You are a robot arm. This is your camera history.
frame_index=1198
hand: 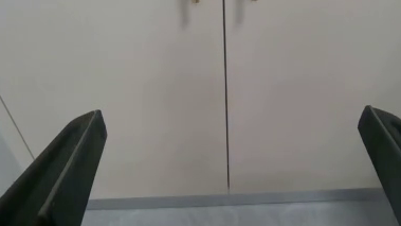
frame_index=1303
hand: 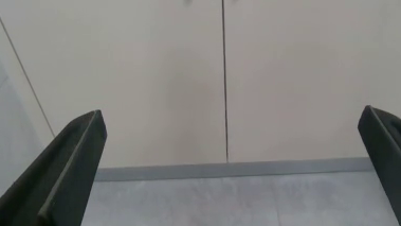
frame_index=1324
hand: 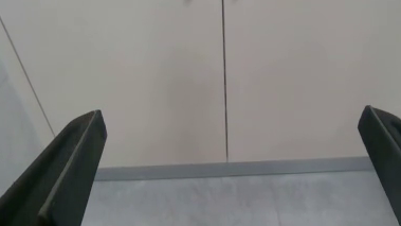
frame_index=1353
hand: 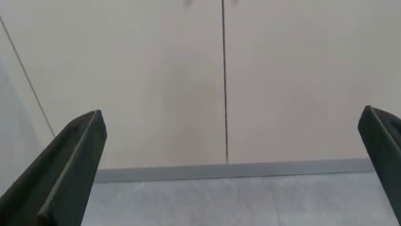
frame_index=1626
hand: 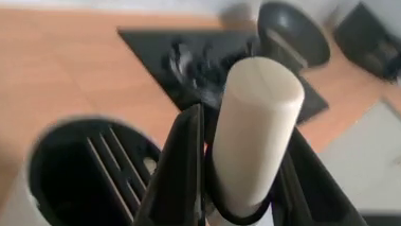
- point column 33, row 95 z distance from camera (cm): 51.2
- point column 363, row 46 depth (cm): 149.8
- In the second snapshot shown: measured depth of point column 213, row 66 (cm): 64.9
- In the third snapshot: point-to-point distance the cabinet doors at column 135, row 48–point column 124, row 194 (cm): 45.2
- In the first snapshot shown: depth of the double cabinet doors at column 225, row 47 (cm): 51.9
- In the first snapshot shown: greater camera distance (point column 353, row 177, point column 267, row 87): point column 353, row 177
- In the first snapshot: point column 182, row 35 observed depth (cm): 50.7
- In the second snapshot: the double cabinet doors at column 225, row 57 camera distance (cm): 63.7
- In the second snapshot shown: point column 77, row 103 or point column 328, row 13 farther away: point column 77, row 103
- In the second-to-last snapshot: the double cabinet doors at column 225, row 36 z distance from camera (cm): 61.1
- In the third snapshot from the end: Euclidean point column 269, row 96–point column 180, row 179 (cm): 37.9
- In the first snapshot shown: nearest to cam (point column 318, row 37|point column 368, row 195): point column 318, row 37
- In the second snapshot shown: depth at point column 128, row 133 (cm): 75.7
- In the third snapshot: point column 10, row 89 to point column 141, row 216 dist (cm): 42.3
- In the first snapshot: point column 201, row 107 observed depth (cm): 59.1
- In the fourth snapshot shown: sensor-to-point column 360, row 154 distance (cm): 79.4
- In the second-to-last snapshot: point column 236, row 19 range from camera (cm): 59.1
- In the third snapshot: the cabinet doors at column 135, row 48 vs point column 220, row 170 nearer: cabinet doors at column 135, row 48
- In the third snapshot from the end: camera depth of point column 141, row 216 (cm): 86.6
